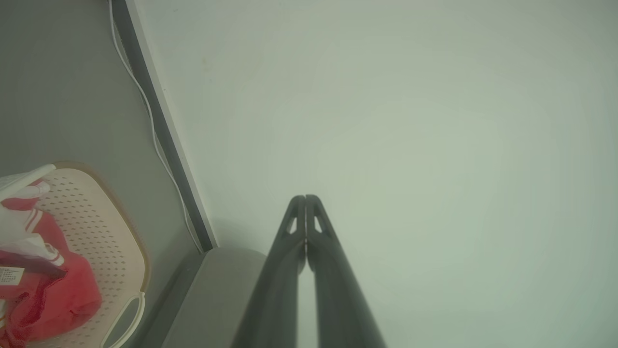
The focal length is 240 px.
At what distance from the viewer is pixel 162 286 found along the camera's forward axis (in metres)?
0.711

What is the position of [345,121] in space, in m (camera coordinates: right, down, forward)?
(0.101, -0.183, 0.682)

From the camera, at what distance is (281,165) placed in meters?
0.767

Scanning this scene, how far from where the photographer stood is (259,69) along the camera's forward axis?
0.626m

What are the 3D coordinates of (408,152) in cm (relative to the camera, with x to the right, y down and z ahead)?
(29.8, -9.7, 71.7)

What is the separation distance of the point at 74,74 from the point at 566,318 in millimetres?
1983

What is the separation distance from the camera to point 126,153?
60.3 centimetres

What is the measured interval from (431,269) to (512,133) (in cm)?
58.2

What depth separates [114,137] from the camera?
569 mm

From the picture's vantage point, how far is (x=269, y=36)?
58.5cm

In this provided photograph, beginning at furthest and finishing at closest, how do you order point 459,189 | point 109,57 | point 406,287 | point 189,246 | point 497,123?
point 406,287 → point 189,246 → point 459,189 → point 497,123 → point 109,57

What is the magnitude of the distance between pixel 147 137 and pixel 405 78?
75.4cm

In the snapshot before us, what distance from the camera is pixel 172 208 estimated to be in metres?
0.788

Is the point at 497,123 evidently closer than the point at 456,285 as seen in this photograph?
Yes

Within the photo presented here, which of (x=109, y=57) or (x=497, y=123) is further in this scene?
(x=497, y=123)

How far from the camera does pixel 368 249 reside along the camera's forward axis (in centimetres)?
92.3

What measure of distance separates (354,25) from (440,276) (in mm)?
969

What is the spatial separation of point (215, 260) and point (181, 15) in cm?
70.1

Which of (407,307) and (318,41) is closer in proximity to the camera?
(318,41)

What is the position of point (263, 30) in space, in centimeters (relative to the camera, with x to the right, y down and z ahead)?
(-12.0, -38.7, 57.8)

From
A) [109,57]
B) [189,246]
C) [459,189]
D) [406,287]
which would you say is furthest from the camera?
[406,287]

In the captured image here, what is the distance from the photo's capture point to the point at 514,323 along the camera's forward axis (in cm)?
106.1

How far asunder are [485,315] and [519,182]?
72.3cm
